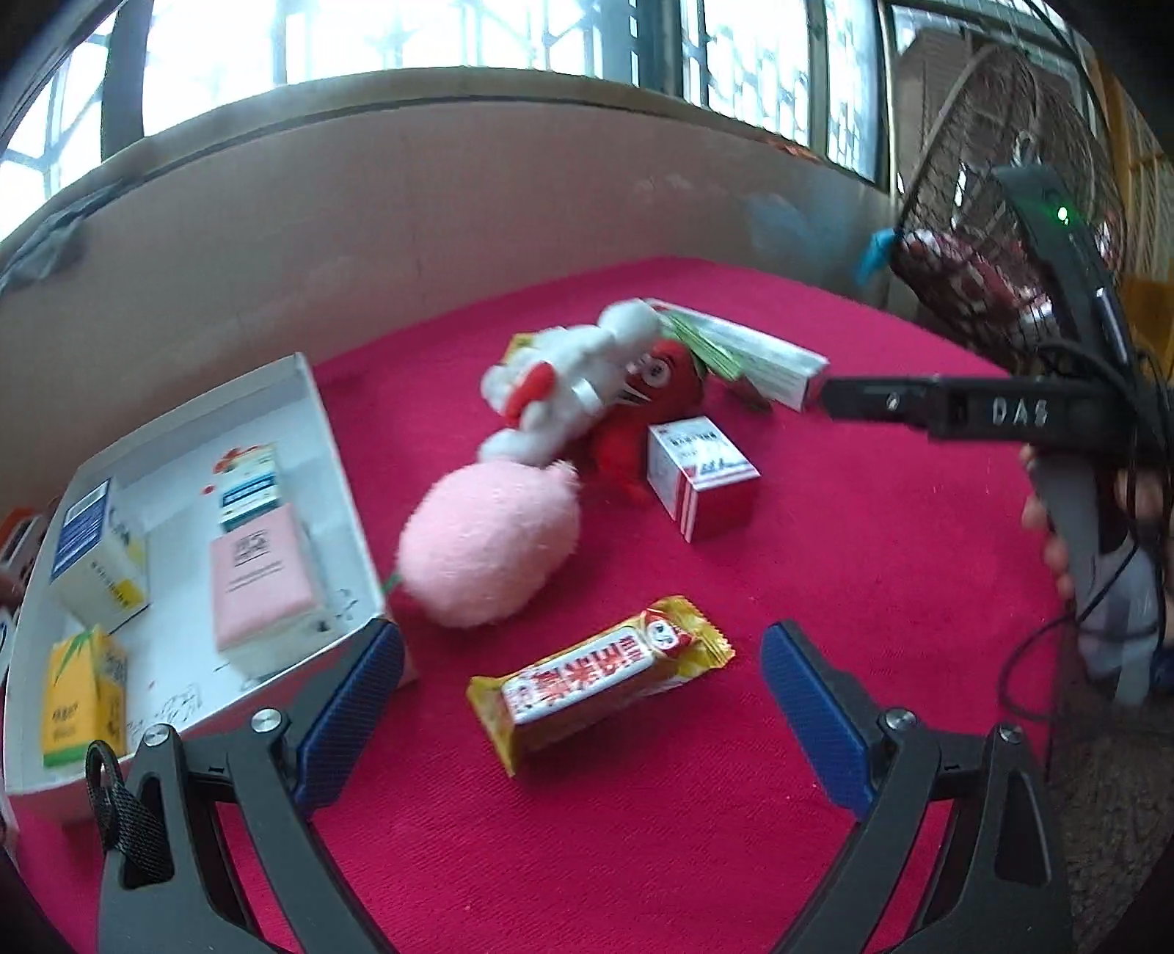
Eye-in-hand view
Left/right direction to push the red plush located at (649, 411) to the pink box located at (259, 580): left.
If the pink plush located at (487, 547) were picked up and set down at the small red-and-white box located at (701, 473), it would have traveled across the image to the right.
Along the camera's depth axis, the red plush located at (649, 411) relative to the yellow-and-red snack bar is farther.
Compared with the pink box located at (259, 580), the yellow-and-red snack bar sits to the right in the photo.
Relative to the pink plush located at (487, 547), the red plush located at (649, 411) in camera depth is farther.
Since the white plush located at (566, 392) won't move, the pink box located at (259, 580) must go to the right in the image to meet it.
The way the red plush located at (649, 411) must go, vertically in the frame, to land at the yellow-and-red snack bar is down.
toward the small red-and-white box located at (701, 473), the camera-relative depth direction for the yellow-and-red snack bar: farther
